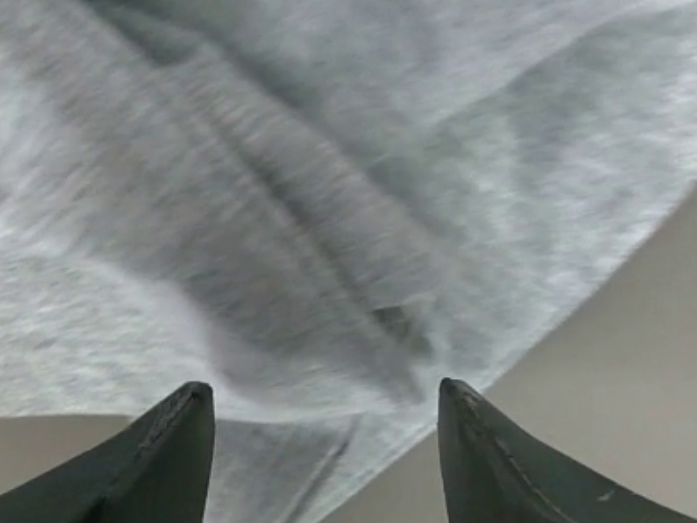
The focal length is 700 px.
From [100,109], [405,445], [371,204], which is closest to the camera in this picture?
[100,109]

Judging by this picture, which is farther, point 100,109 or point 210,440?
point 210,440

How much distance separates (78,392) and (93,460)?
0.303 ft

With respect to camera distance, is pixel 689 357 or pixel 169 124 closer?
pixel 169 124

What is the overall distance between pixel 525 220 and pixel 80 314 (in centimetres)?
11.2

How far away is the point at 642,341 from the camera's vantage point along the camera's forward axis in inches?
5.95

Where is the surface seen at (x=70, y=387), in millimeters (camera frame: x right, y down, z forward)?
(-75, 34, 180)

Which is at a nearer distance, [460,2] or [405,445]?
[460,2]

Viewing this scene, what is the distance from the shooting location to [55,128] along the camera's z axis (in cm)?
11.2

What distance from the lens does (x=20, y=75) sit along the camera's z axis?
11.0 cm

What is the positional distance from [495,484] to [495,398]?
0.070m

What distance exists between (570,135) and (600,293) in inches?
1.37

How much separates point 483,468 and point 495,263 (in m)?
0.056

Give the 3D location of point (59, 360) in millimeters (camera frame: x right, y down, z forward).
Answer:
(-76, 26, 177)

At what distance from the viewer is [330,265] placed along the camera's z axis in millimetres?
129

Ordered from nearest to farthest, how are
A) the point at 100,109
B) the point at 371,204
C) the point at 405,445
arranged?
the point at 100,109
the point at 371,204
the point at 405,445

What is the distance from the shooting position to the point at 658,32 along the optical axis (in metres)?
0.126

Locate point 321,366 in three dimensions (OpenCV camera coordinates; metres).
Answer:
(-0.005, 0.021, 0.136)

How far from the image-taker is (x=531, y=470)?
0.307 ft

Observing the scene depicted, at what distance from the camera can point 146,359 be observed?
0.178m

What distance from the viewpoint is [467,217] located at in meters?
0.147

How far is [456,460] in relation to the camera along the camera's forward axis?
0.414 ft
